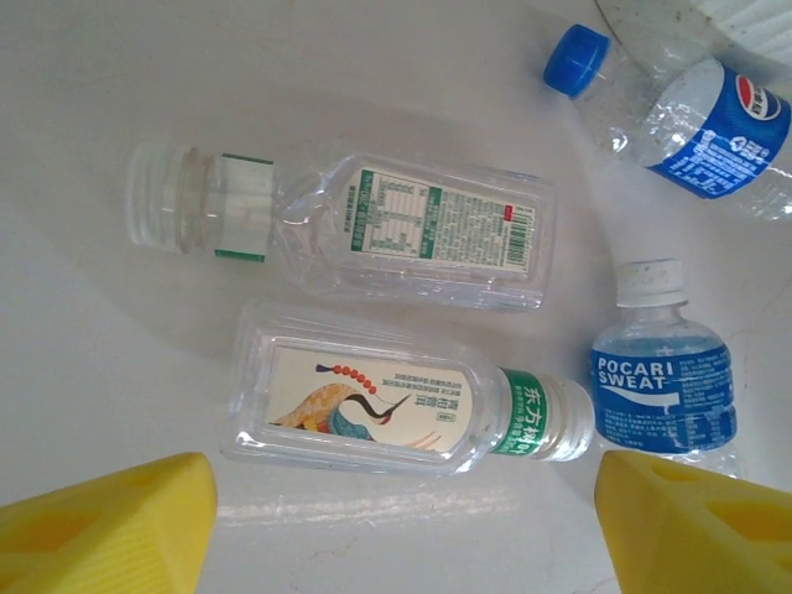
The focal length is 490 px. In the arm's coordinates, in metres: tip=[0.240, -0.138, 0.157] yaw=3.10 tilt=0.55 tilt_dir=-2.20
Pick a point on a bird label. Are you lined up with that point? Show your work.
Bird label: pixel (373, 415)
Where the gripper would land: (331, 399)
Gap right in the image ~ 0.015 m
Gap up in the image ~ -0.006 m
Image right, in the arm's axes = (cos(yaw), sin(yaw)) = (cos(3.10), sin(3.10)) = (-0.999, 0.042)
Image up, in the arm's axes = (-sin(yaw), cos(yaw)) = (-0.042, -0.999)
Move = gap right * image right + gap up * image up = 0.015 * (-0.999, 0.042) + (-0.006) * (-0.042, -0.999) = (-0.015, 0.007) m
New position = tip + move = (0.240, -0.138) + (-0.015, 0.007) = (0.225, -0.131) m
Distance to move = sqrt((-0.015)**2 + 0.007**2) = 0.017 m
Lined up (within 0.02 m)? 0.017 < 0.02, so yes
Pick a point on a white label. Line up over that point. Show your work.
White label: pixel (373, 223)
Where the gripper would land: (331, 399)
Gap right in the image ~ 0.016 m
Gap up in the image ~ 0.062 m
Image right, in the arm's axes = (cos(yaw), sin(yaw)) = (cos(3.10), sin(3.10)) = (-0.999, 0.042)
Image up, in the arm's axes = (-sin(yaw), cos(yaw)) = (-0.042, -0.999)
Move = gap right * image right + gap up * image up = 0.016 * (-0.999, 0.042) + 0.062 * (-0.042, -0.999) = (-0.019, -0.061) m
New position = tip + move = (0.240, -0.138) + (-0.019, -0.061) = (0.221, -0.199) m
Distance to move = sqrt((-0.019)**2 + (-0.061)**2) = 0.064 m
Lined up already (within 0.02 m)? 0.064 >= 0.02, so no
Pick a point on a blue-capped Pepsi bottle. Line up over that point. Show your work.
Blue-capped Pepsi bottle: pixel (693, 118)
Where the gripper would land: (331, 399)
Gap right in the image ~ 0.174 m
Gap up in the image ~ 0.117 m
Image right, in the arm's axes = (cos(yaw), sin(yaw)) = (cos(3.10), sin(3.10)) = (-0.999, 0.042)
Image up, in the arm's axes = (-sin(yaw), cos(yaw)) = (-0.042, -0.999)
Move = gap right * image right + gap up * image up = 0.174 * (-0.999, 0.042) + 0.117 * (-0.042, -0.999) = (-0.179, -0.110) m
New position = tip + move = (0.240, -0.138) + (-0.179, -0.110) = (0.061, -0.248) m
Distance to move = sqrt((-0.179)**2 + (-0.110)**2) = 0.210 m
Lined up already (within 0.02 m)? 0.210 >= 0.02, so no
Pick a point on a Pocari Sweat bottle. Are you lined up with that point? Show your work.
Pocari Sweat bottle: pixel (662, 378)
Where the gripper would land: (331, 399)
Gap right in the image ~ 0.151 m
Gap up in the image ~ -0.004 m
Image right, in the arm's axes = (cos(yaw), sin(yaw)) = (cos(3.10), sin(3.10)) = (-0.999, 0.042)
Image up, in the arm's axes = (-sin(yaw), cos(yaw)) = (-0.042, -0.999)
Move = gap right * image right + gap up * image up = 0.151 * (-0.999, 0.042) + (-0.004) * (-0.042, -0.999) = (-0.151, 0.010) m
New position = tip + move = (0.240, -0.138) + (-0.151, 0.010) = (0.089, -0.128) m
Distance to move = sqrt((-0.151)**2 + 0.010**2) = 0.151 m
Lined up (within 0.02 m)? 0.151 >= 0.02, so no
